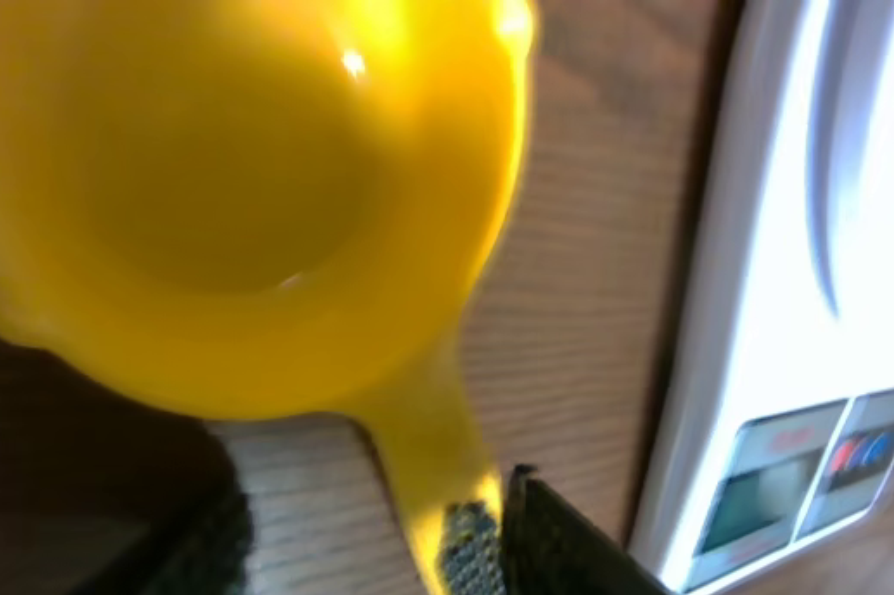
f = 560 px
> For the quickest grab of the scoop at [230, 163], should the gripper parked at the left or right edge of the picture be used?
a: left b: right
a
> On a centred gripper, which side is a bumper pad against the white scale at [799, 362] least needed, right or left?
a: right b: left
b
